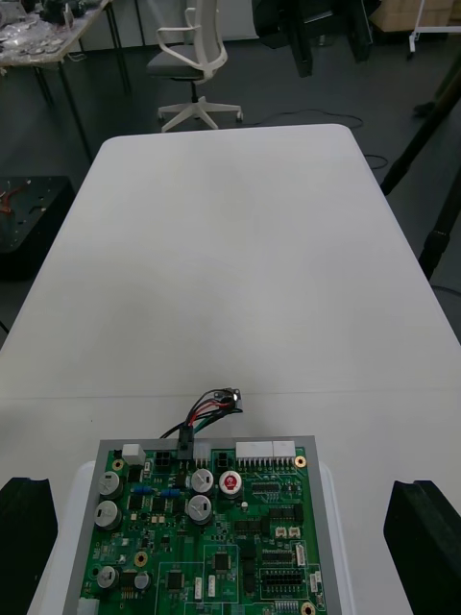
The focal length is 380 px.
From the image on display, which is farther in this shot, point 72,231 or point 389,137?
point 389,137

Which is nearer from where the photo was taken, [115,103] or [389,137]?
[389,137]

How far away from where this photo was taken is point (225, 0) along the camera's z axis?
388.5 cm

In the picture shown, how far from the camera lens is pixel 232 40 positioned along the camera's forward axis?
4.229m

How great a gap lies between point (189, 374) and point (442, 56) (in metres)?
4.416

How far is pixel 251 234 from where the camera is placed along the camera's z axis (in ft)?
2.540

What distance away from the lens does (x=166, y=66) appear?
2.364 m

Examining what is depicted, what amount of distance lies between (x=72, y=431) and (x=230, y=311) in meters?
0.300

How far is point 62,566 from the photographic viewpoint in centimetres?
38.1

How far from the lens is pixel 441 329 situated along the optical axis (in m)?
0.585

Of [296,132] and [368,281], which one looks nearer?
[368,281]

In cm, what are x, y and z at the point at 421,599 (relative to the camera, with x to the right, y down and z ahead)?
(4.4, 6.5, 8.3)

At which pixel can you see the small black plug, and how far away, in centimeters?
[183, 444], 32.1 centimeters

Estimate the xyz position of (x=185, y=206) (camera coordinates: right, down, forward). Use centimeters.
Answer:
(-9.0, -23.4, 86.2)

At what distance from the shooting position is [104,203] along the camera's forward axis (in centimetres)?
89.5

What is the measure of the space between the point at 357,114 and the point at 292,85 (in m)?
0.824

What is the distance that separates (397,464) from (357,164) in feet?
2.448

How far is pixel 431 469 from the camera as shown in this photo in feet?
1.455
